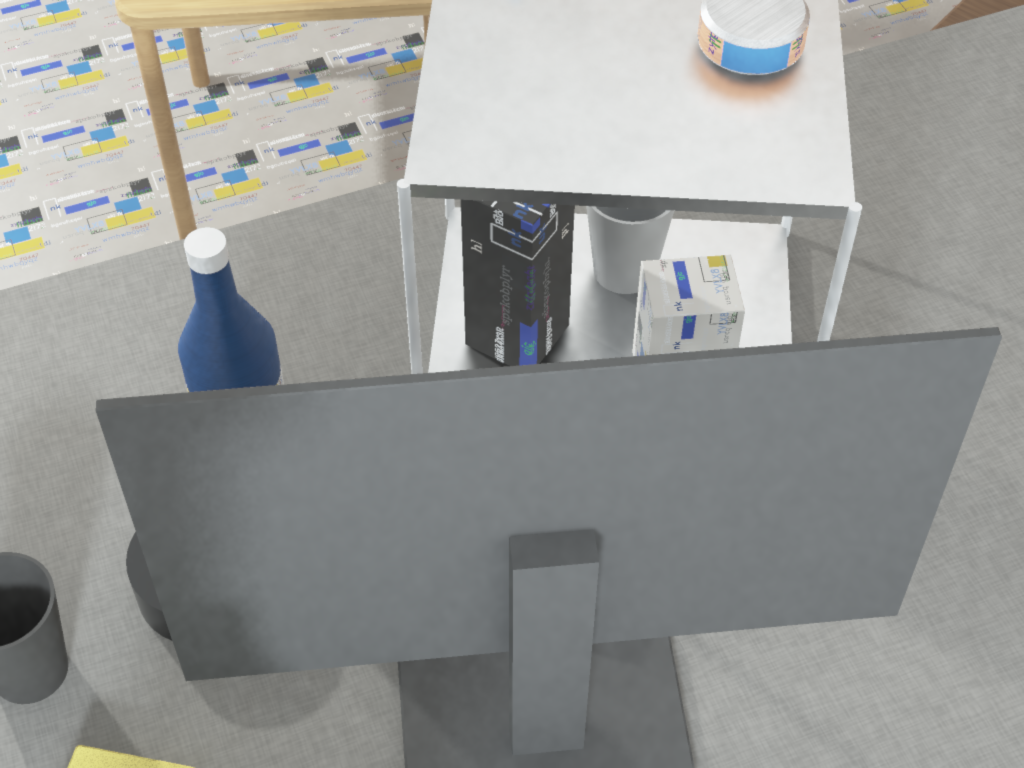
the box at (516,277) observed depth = 4.5 feet
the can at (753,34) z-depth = 4.0 feet
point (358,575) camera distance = 3.5 feet
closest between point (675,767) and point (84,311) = point (675,767)
